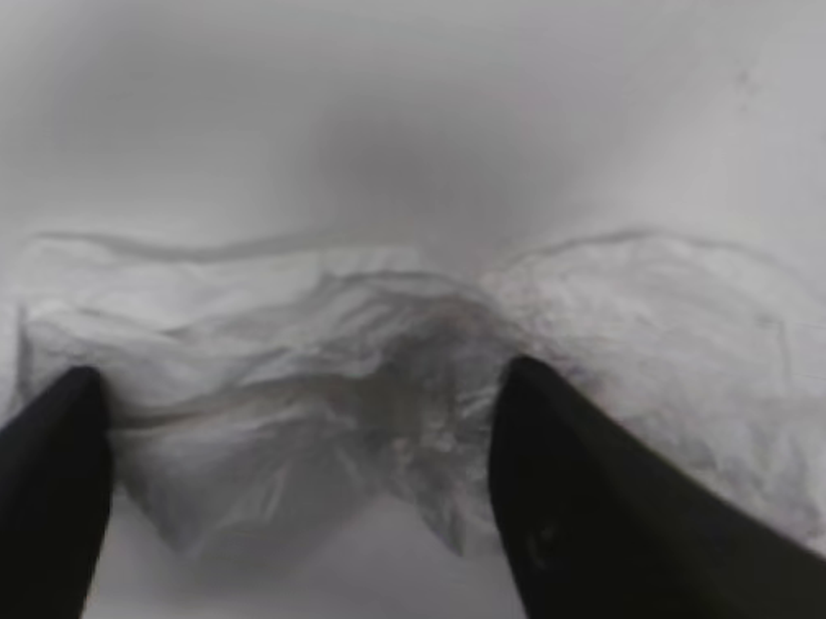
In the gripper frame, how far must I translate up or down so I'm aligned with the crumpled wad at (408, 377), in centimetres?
up: 1 centimeter
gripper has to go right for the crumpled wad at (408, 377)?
yes
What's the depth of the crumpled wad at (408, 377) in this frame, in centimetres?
12 centimeters
